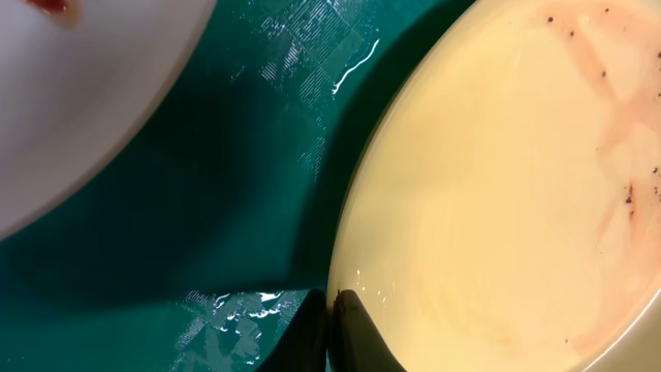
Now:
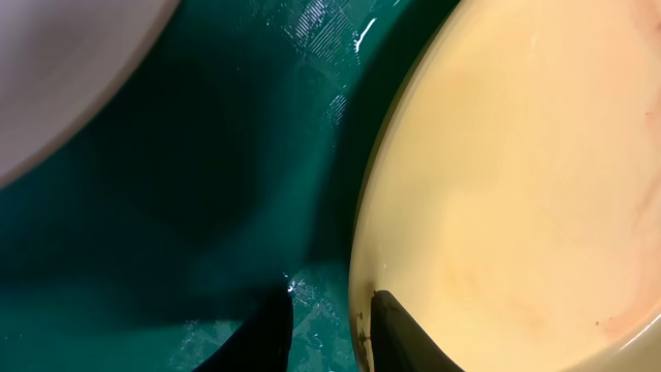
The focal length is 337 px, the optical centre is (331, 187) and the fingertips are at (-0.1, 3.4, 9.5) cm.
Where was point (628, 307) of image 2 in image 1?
[597, 324]
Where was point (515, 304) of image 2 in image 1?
[490, 322]
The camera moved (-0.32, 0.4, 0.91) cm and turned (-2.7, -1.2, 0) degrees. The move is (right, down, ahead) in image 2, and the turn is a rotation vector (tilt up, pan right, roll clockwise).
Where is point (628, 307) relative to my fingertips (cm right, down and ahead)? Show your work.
Match in image 1: (597, 324)
Lens distortion: small
With the camera's turn undone = (597, 324) rotated by (2.7, 1.2, 0) degrees = (604, 308)
Parallax in x = 604 - 628 = -24 px
Pixels from centre = 604 - 331 = 273 px
Depth = (focal length × move right - pixels from centre × move ahead) / parallax = (337 × (-0.32) - 273 × 0.91) / (-24) = (-107.84 - 248.43) / (-24) = -356.27 / (-24) = 14.8 cm
Right of the camera ≈ 13.2 cm
Down from the camera ≈ 5.4 cm
From the fingertips = (right, down, depth) - fingertips = (13.2, 5.4, 14.8) - (-0.1, 3.4, 9.5) = (13.3, 2.0, 5.3) cm
Is that point where the fingertips would close? no
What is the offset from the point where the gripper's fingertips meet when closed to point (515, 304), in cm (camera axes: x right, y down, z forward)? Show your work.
Match in image 1: (490, 322)
Lens distortion: small
With the camera's turn undone = (490, 322) rotated by (2.7, 1.2, 0) degrees = (496, 305)
Parallax in x = 496 - 515 = -19 px
Pixels from centre = 496 - 331 = 165 px
Depth = (focal length × move right - pixels from centre × move ahead) / parallax = (337 × (-0.32) - 165 × 0.91) / (-19) = (-107.84 - 150.15) / (-19) = -257.99 / (-19) = 13.6 cm
Right of the camera = (x - centre x) × depth / focal length = (515 - 331) × 13.6 / 337 = 7.4 cm
Down from the camera = (y - centre y) × depth / focal length = (304 - 187) × 13.6 / 337 = 4.7 cm
From the fingertips = (right, down, depth) - fingertips = (7.4, 4.7, 13.6) - (-0.1, 3.4, 9.5) = (7.5, 1.3, 4.1) cm
Is that point where the fingertips would close? no
